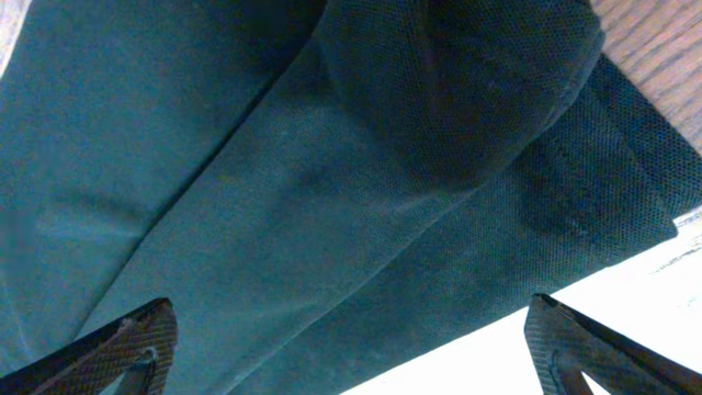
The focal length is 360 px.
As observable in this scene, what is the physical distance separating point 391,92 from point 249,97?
2.25 inches

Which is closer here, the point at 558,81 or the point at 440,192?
the point at 558,81

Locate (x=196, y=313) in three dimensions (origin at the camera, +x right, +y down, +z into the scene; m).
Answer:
(-0.081, 0.063, 0.191)

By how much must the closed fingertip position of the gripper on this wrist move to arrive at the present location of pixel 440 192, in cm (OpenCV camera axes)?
(3.3, -3.6, 3.3)

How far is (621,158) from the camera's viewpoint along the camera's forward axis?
4.17 inches

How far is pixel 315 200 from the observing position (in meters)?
0.147

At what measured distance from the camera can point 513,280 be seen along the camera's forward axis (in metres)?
0.134

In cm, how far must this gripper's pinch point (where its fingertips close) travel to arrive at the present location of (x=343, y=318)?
7.3

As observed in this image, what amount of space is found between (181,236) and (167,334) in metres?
0.091

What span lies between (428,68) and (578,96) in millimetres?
46

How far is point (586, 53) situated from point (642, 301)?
9.0 cm

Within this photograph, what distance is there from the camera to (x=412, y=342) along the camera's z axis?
0.518 ft

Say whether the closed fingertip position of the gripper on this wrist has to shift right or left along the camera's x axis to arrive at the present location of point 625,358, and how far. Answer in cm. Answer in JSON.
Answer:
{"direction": "right", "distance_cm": 5.1}

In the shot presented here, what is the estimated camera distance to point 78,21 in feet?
0.489

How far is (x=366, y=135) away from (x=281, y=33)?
0.048 meters

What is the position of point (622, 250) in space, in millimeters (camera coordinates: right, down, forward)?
(89, 18, 114)

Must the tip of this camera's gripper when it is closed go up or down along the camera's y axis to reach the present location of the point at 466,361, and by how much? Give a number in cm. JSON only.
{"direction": "down", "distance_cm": 3.7}

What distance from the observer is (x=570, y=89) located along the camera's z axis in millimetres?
105

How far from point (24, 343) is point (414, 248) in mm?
297

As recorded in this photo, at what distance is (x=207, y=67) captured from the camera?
14.0 cm

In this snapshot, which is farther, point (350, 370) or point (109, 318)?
point (109, 318)

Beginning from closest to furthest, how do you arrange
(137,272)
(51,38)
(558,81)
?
(558,81)
(51,38)
(137,272)

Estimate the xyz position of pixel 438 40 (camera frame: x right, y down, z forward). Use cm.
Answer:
(2.9, -4.9, 11.2)

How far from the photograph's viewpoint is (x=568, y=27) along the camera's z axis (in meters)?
0.097

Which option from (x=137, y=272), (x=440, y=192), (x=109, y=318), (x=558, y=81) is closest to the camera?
(x=558, y=81)

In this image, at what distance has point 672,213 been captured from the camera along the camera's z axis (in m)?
0.105
